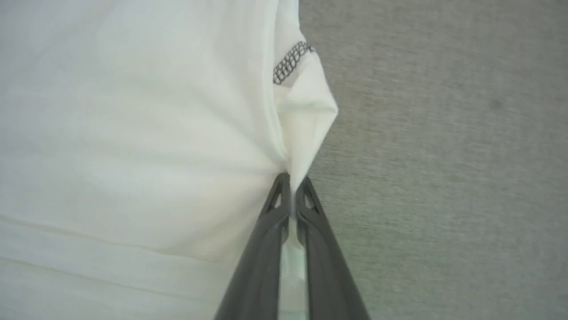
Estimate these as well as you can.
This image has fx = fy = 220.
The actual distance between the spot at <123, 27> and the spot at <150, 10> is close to 0.015 metres.
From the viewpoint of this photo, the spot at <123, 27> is 0.097 metres away.
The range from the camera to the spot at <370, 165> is 0.106 metres.
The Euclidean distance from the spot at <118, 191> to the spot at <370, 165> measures 0.123 metres.
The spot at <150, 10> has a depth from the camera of 0.097 metres.
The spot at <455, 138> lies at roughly 0.104 metres from the camera.
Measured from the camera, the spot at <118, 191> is 0.104 metres away.
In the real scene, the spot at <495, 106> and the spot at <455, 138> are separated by 0.025 metres, point to point.
